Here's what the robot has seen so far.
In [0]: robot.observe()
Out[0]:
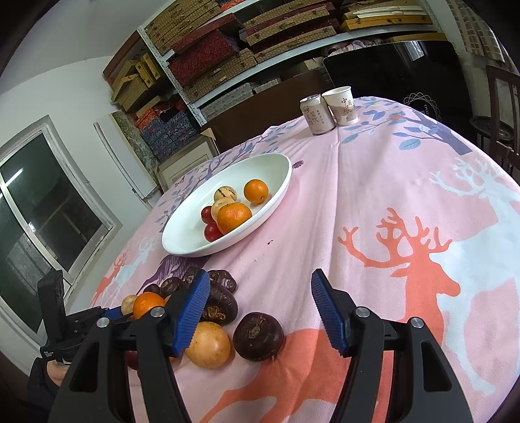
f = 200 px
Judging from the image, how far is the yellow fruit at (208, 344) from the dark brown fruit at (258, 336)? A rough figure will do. Approximately 4cm
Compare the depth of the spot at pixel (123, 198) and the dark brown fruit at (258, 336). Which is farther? The spot at pixel (123, 198)
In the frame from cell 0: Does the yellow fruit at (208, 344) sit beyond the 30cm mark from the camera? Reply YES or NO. NO
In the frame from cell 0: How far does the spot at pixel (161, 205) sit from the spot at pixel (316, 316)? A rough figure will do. Approximately 65cm
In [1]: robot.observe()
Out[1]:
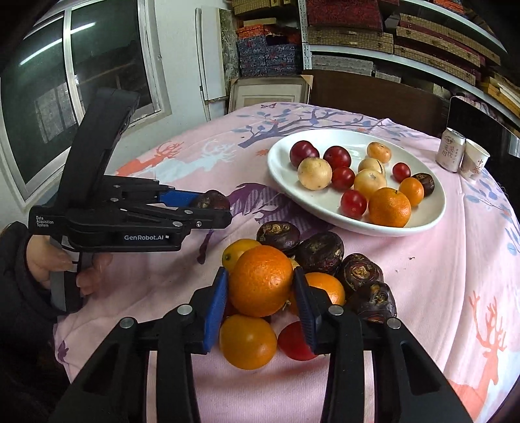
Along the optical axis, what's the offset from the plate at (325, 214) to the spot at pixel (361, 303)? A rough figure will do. Approximately -6cm
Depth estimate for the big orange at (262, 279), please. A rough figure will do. Approximately 11cm
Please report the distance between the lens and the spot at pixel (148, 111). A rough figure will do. Approximately 106cm
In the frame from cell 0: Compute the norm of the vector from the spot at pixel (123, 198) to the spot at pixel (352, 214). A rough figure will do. Approximately 161cm
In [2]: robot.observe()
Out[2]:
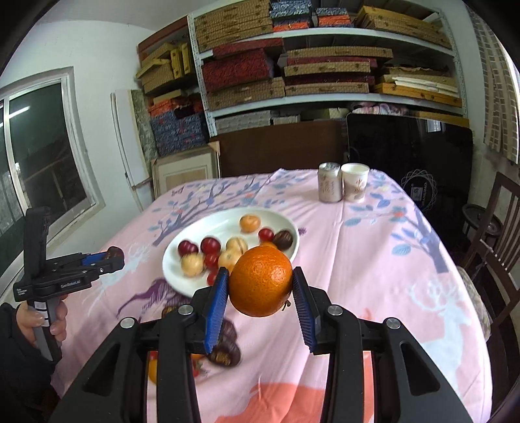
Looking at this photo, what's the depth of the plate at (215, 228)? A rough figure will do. Approximately 45cm
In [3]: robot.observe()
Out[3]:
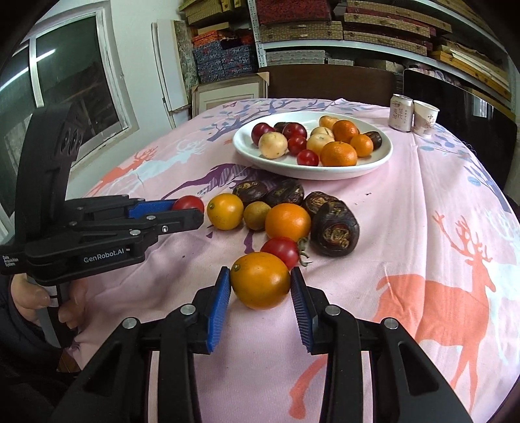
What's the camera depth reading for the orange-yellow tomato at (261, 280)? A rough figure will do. Approximately 10cm
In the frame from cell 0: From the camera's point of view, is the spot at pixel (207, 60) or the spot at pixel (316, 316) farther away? The spot at pixel (207, 60)
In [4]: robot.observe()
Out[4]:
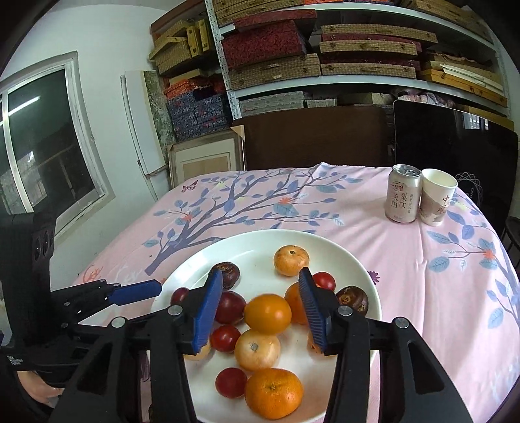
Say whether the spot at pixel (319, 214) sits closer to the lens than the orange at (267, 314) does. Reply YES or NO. NO
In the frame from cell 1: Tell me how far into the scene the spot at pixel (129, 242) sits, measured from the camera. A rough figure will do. Approximately 10cm
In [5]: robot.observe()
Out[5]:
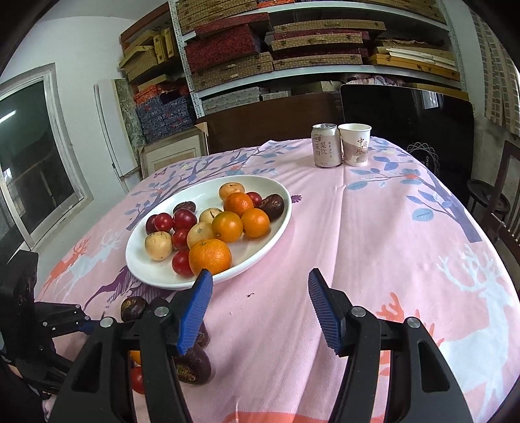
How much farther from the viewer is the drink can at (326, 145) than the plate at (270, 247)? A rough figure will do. Approximately 18cm
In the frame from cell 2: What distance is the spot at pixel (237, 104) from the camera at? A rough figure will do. Approximately 116cm
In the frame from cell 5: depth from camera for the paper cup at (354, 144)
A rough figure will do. Approximately 35cm
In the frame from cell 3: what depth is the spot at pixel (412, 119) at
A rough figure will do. Approximately 34cm
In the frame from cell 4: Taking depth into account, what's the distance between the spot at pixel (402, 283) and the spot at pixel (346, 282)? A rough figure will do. Approximately 8cm
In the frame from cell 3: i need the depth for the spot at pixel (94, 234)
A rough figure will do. Approximately 9cm
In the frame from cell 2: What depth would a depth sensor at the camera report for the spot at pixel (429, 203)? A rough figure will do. Approximately 96cm
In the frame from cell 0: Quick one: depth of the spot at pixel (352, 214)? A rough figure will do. Approximately 19cm
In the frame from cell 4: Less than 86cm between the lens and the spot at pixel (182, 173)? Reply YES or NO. NO
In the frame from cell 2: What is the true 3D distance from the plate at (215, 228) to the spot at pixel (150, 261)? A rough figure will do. Approximately 17cm
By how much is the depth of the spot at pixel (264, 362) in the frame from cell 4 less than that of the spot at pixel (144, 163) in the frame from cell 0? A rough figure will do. 134cm
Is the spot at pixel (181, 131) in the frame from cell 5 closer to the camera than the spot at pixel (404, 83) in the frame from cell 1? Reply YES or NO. NO
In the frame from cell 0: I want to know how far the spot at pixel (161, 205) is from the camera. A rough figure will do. Approximately 64cm
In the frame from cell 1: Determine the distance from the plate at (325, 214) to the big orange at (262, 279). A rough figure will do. Approximately 9cm
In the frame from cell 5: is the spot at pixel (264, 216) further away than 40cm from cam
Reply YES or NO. NO
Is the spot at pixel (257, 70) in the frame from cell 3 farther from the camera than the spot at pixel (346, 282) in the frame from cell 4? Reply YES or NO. YES
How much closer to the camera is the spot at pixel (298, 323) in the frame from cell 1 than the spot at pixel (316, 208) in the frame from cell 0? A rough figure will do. 12cm
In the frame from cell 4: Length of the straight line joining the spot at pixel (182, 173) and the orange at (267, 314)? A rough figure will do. Approximately 140cm
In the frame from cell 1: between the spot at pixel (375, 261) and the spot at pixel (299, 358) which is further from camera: The spot at pixel (375, 261)
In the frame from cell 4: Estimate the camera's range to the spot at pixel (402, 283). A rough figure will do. Approximately 20cm
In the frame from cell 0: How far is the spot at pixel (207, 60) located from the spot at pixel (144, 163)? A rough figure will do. Approximately 103cm
